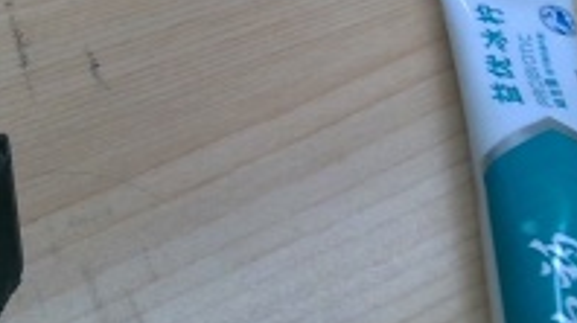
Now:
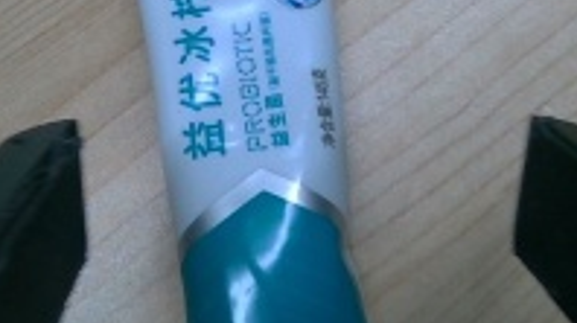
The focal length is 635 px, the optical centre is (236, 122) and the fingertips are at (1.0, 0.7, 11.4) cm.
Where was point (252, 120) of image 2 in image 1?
[537, 90]
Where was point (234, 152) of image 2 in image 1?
[529, 104]
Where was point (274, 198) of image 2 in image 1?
[559, 134]
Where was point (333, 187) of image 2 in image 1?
out of view
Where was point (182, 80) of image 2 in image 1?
[487, 56]
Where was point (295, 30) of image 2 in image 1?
[562, 46]
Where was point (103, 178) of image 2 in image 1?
[398, 125]
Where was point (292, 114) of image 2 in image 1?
[566, 92]
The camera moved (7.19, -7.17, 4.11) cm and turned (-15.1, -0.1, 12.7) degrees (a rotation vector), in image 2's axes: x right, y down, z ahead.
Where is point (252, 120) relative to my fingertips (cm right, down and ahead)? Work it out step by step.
In image 1: (537, 90)
Lens distortion: small
Corrected for the turn = (537, 90) rotated by (15.1, 0.1, -12.7) degrees = (523, -155)
Parallax in y = -155 - 120 = -275 px
Pixels from centre = -155 - 122 = -277 px
Depth = (focal length × move down - pixels from centre × move ahead) / parallax = (635 × (-7.17) - (-277) × 4.11) / (-275) = (-4552.95 - (-1138.47)) / (-275) = -3414.48 / (-275) = 12.4 cm
Right of the camera = (x - centre x) × depth / focal length = (252 - 236) × 12.4 / 635 = 0.3 cm
Down from the camera = (y - centre y) × depth / focal length = (120 - 122) × 12.4 / 635 = 0.0 cm
Offset = (right, down, depth) - fingertips = (0.3, 0.0, 12.4) - (1.0, 0.7, 11.4) = (-0.7, -0.7, 1.0) cm
Would closing now pinch that exact spot? maybe
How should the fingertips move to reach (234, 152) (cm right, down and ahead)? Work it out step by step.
In image 1: (529, 104)
Lens distortion: small
Corrected for the turn = (529, 104) rotated by (15.1, 0.1, -12.7) degrees = (516, -137)
Parallax in y = -137 - 152 = -289 px
Pixels from centre = -137 - 122 = -259 px
Depth = (focal length × move down - pixels from centre × move ahead) / parallax = (635 × (-7.17) - (-259) × 4.11) / (-289) = (-4552.95 - (-1064.49)) / (-289) = -3488.46 / (-289) = 12.1 cm
Right of the camera = (x - centre x) × depth / focal length = (234 - 236) × 12.1 / 635 = 0.0 cm
Down from the camera = (y - centre y) × depth / focal length = (152 - 122) × 12.1 / 635 = 0.6 cm
Offset = (right, down, depth) - fingertips = (0.0, 0.6, 12.1) - (1.0, 0.7, 11.4) = (-1.0, -0.1, 0.7) cm
Would closing now pinch that exact spot? maybe
